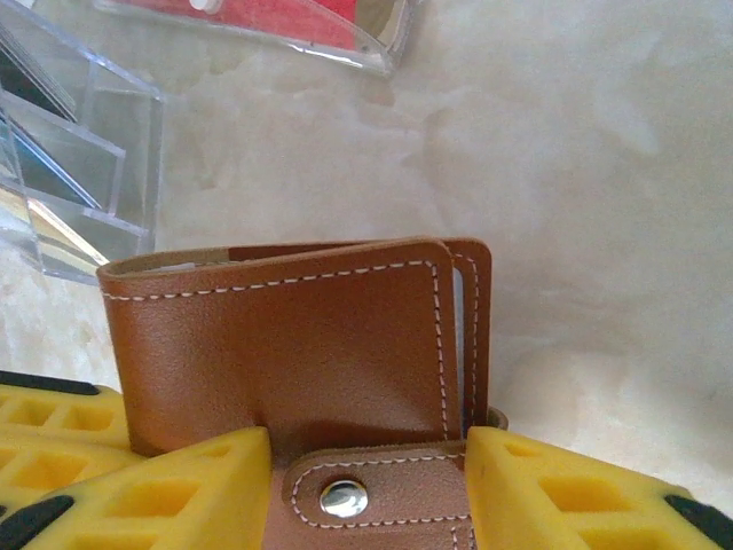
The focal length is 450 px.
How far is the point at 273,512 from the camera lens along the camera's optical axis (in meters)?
0.095

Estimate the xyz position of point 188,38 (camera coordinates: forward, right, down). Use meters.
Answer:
(0.181, -0.073, -0.098)

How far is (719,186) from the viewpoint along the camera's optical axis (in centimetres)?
9.3

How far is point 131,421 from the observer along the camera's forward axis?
0.093 meters

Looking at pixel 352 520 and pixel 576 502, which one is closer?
pixel 576 502

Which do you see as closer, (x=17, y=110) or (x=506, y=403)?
(x=506, y=403)

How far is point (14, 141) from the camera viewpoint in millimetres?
164

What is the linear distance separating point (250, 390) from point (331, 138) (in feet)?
0.297

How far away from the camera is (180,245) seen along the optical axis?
20.0cm

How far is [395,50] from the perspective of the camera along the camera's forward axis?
0.127 metres

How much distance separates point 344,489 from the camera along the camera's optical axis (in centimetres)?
9.0

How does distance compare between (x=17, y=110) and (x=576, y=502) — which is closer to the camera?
(x=576, y=502)

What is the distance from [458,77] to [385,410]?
0.293ft

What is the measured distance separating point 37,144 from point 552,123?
0.590 feet

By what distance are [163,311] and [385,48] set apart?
0.303 ft

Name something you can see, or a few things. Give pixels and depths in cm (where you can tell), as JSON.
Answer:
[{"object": "clear plastic stand", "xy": [69, 160]}, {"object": "small silver snap", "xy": [344, 497], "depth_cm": 9.0}, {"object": "red insert", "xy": [286, 29], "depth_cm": 14.2}]

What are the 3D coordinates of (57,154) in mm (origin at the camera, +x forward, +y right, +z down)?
(173, -120, -49)

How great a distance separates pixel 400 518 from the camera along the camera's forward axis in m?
0.093
